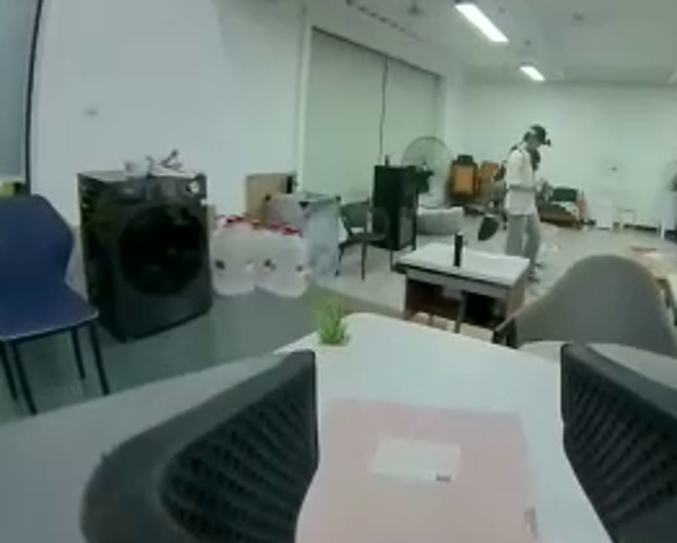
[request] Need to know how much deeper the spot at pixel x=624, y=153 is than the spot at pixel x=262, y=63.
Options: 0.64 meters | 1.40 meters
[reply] 1.40 meters
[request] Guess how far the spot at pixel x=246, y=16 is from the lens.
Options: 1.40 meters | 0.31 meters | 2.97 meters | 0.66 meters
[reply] 2.97 meters
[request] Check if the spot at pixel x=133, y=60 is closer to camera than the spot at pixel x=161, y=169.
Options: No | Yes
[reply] No
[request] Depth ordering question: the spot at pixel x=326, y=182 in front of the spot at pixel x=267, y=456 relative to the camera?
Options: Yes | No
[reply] No
